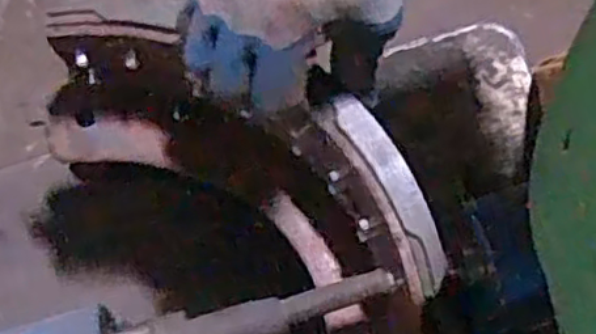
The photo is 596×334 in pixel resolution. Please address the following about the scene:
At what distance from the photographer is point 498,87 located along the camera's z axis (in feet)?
2.209

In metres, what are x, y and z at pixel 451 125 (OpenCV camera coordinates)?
(0.124, -0.034, 0.666)

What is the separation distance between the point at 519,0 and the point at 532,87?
923mm

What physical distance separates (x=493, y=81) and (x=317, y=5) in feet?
1.015

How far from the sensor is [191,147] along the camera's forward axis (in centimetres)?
53.1

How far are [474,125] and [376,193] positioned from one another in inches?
9.28

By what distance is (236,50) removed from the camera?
0.416 meters

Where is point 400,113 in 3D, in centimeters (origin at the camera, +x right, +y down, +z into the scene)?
(8.3, -4.3, 66.9)

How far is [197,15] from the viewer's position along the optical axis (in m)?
0.436

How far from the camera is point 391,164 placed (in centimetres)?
45.9

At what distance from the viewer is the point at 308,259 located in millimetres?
513

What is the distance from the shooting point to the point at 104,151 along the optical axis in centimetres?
53.3

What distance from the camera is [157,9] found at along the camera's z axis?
1.506 metres

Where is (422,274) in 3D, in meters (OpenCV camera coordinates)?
(0.068, 0.059, 0.440)

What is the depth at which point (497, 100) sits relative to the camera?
2.203 ft

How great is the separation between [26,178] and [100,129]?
5.76 inches
